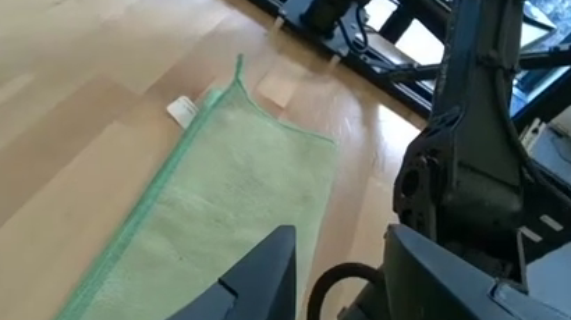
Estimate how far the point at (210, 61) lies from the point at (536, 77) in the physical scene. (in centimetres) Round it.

They're about 51 cm apart.

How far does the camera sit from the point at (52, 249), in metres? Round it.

0.35 m from the camera.

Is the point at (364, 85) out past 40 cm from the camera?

Yes.

